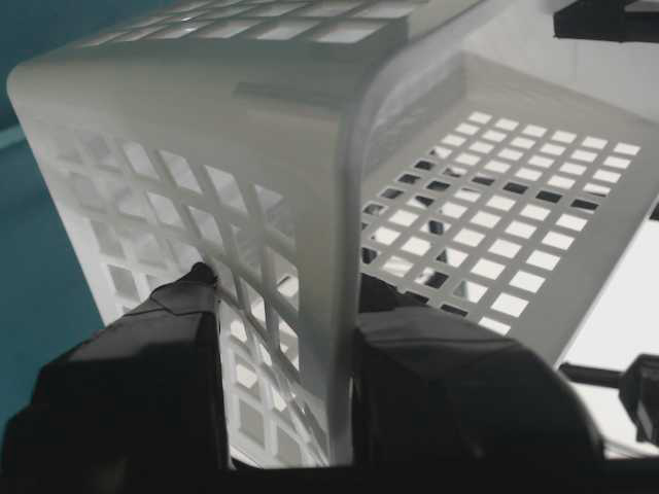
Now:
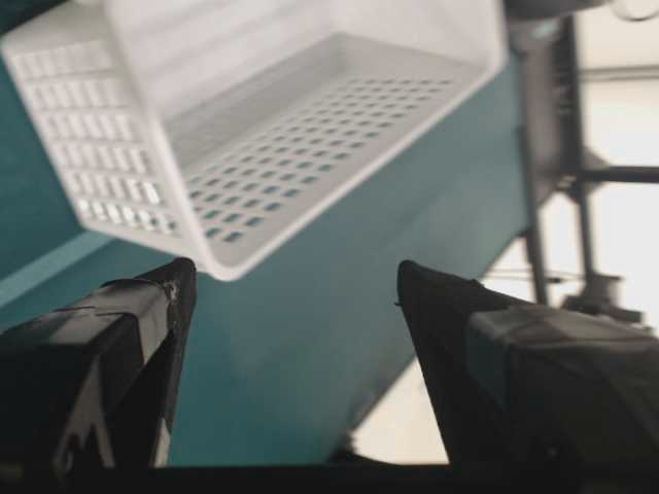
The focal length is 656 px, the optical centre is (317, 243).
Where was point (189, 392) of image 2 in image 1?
out of view
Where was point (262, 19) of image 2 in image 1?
out of view
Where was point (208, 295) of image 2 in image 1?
out of view
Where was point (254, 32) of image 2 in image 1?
out of view
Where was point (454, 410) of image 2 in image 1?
on the gripper
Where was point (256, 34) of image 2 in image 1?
out of view
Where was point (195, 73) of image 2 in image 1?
out of view
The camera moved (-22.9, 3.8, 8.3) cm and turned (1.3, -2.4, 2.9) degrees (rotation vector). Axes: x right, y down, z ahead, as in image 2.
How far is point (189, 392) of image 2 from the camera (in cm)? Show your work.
Same point in image 1: out of view, so can't triangulate
Depth by eye ≈ 41.9 cm
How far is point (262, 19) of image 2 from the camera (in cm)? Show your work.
Same point in image 1: out of view, so can't triangulate
Depth by eye ≈ 42.5 cm
